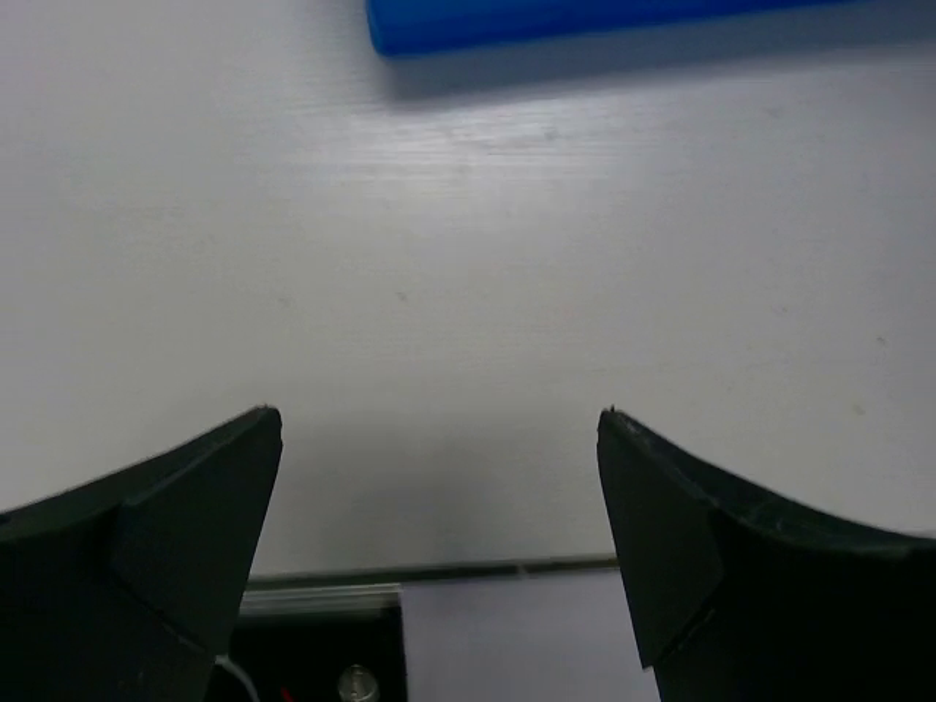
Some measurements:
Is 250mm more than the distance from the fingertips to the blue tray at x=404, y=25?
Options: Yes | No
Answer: Yes
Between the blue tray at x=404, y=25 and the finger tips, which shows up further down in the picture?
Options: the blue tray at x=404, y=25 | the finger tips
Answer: the finger tips
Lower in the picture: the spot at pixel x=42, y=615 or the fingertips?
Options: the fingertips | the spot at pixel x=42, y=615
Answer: the spot at pixel x=42, y=615
